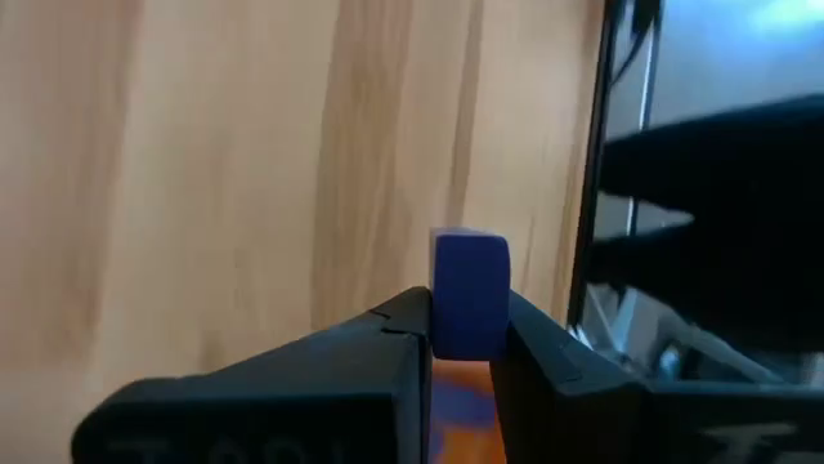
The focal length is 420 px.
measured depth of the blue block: 3.3 inches
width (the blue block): 0.6 inches
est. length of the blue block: 1.0 inches
